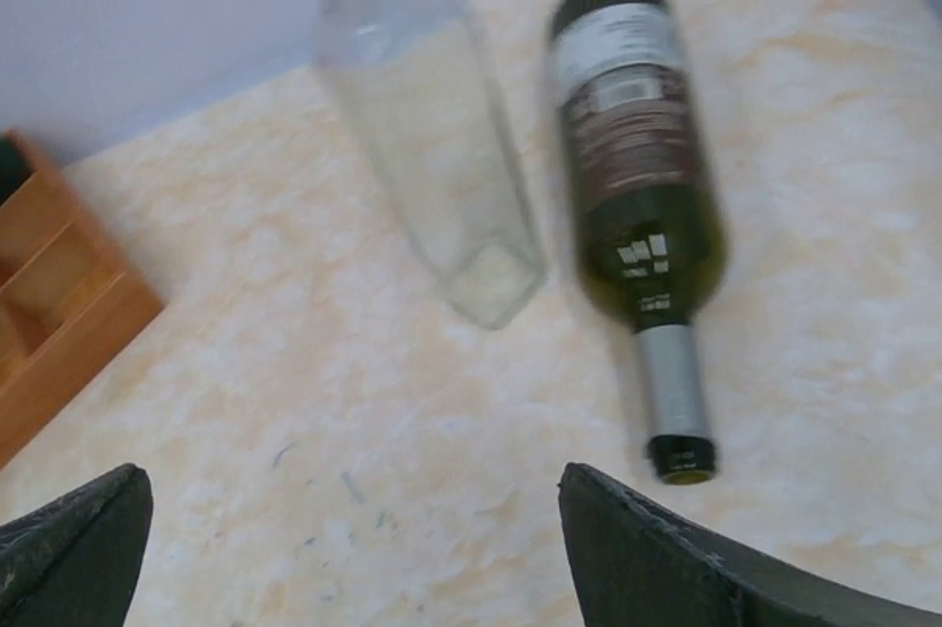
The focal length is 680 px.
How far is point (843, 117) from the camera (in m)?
0.375
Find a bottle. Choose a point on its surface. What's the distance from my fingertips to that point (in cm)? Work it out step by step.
Where the fingertips would meet: pixel (355, 477), depth ~ 14.9 cm
Bottle: pixel (640, 181), depth ~ 32.4 cm
Forward = object depth - fingertip depth = 32.4 - 14.9 = 17.5 cm
Right of the fingertips ~ 13.1 cm
Down from the fingertips ~ -11.6 cm
Total distance = sqrt(forward**2 + right**2 + down**2) = sqrt(17.5**2 + 13.1**2 + (-11.6)**2) = 24.7 cm
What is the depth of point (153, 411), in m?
0.475
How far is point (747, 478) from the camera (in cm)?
32.2
